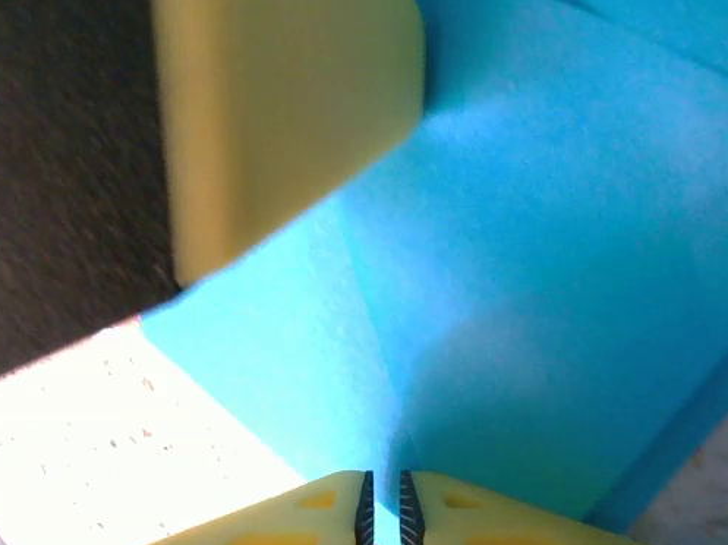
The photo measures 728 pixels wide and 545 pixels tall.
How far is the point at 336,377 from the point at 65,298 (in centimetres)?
5.7

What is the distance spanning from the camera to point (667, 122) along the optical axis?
0.196ft

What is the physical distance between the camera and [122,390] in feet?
0.455

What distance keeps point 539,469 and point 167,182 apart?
63mm

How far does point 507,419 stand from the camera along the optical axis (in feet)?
0.261

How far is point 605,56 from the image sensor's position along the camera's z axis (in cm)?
6.2

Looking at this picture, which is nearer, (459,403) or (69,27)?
(69,27)

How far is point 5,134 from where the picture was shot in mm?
39

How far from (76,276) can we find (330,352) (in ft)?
0.184

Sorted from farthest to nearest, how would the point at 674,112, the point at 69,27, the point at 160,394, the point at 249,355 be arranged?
the point at 160,394, the point at 249,355, the point at 674,112, the point at 69,27

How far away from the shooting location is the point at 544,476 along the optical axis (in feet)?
0.257

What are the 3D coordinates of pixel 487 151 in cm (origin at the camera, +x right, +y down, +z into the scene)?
(1.5, -1.5, 7.2)

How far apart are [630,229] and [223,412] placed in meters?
0.086

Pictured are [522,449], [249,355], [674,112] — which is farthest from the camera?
[249,355]

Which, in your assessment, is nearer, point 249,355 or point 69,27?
point 69,27

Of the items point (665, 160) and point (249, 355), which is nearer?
point (665, 160)

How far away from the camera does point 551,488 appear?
78 mm

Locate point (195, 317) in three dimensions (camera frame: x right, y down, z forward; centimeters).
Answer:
(-3.3, 0.9, 11.5)

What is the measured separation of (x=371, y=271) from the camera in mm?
87

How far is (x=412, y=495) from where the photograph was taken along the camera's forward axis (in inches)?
3.10

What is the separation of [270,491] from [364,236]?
0.198ft

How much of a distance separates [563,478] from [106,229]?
0.065 m

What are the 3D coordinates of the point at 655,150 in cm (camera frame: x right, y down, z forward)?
(3.1, -1.3, 6.1)
